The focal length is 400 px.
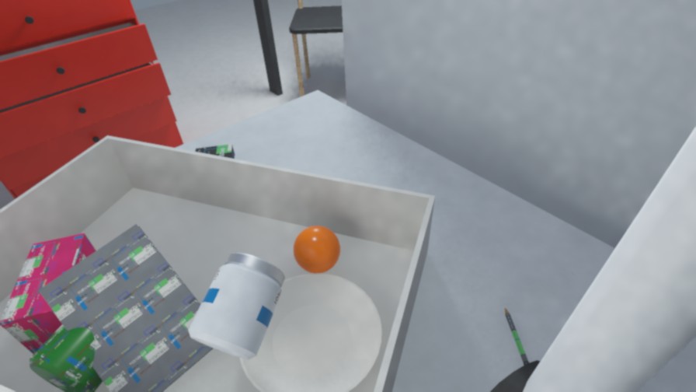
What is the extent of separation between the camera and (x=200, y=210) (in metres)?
0.736

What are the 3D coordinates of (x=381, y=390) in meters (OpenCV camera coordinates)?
(0.031, 0.178, 0.362)

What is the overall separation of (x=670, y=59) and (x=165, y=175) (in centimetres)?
82.6

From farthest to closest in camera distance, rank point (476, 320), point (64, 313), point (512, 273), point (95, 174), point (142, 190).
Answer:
point (142, 190)
point (95, 174)
point (512, 273)
point (476, 320)
point (64, 313)

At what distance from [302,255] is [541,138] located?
52.3 cm

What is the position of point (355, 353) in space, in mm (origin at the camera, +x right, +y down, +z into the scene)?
(9, 201, 504)

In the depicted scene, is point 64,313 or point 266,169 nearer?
point 64,313

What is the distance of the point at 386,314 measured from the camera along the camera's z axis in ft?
1.818

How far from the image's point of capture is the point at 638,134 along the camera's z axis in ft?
2.067

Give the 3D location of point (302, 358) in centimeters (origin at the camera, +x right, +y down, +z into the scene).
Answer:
(-5.8, 20.8, 50.7)

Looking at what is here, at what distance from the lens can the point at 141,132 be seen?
76.07 inches

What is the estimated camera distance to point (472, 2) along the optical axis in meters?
0.747

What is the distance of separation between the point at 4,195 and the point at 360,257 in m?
2.116

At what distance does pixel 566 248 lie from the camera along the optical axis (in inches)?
24.98

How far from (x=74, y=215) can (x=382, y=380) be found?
614 mm

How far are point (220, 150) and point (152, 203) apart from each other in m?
0.173

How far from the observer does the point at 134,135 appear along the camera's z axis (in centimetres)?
191.5

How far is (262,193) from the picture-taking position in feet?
2.212

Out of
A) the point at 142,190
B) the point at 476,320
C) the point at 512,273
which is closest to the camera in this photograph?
the point at 476,320

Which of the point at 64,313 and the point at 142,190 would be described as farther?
the point at 142,190

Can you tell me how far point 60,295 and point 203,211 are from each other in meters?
0.285

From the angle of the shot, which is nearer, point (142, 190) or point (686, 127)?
point (686, 127)

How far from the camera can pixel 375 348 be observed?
0.493 meters
